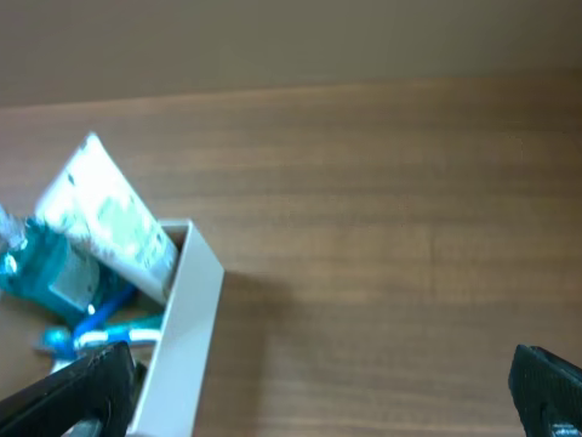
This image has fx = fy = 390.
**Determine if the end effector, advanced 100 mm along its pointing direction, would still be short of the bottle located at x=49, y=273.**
Yes

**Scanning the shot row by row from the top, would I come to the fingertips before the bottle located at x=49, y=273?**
No.

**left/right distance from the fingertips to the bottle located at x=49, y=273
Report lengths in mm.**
Roughly 263 mm to the left for the bottle located at x=49, y=273.

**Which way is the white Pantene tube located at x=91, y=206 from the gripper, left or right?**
I'd say left.

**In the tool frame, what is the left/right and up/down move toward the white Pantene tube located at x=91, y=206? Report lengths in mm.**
The alignment correction needed for the white Pantene tube located at x=91, y=206 in the gripper's frame is 182 mm to the left and 44 mm down.

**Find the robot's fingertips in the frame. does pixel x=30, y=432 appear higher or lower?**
Pixel x=30, y=432 is lower in the frame.

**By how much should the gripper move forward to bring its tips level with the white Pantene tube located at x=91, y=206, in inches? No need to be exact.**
The white Pantene tube located at x=91, y=206: 8 in.

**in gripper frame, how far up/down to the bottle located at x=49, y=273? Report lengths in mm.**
For the arm to point straight at the bottle located at x=49, y=273, its up/down shift in the gripper's own frame is 125 mm down.

